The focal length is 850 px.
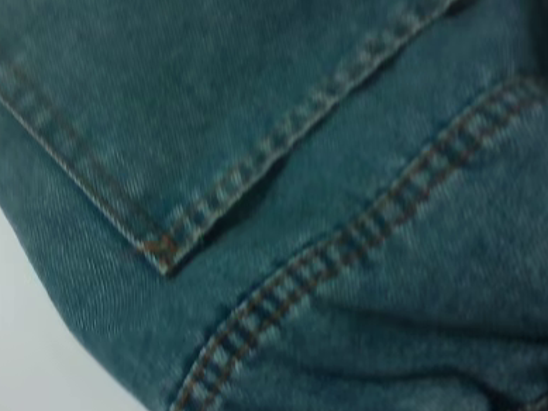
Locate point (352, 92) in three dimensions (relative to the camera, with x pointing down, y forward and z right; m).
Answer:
(-0.032, 0.243, 0.022)

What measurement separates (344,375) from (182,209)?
2.58 inches

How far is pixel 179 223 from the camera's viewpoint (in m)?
0.24

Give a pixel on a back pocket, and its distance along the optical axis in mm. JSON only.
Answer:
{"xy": [192, 37], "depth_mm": 256}

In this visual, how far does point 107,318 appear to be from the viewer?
0.24 meters

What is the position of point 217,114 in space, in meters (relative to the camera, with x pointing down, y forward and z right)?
(-0.027, 0.251, -0.017)

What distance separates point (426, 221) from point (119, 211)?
89 millimetres

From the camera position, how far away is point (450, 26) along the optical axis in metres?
0.24

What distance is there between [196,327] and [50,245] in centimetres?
5.4

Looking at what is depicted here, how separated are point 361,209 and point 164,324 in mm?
64

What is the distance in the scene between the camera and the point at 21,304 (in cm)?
25.4

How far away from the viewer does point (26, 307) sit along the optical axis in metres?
0.25

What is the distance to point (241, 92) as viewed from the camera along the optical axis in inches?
9.87

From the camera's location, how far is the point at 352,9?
24.8 cm

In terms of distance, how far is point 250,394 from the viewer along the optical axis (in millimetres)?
225
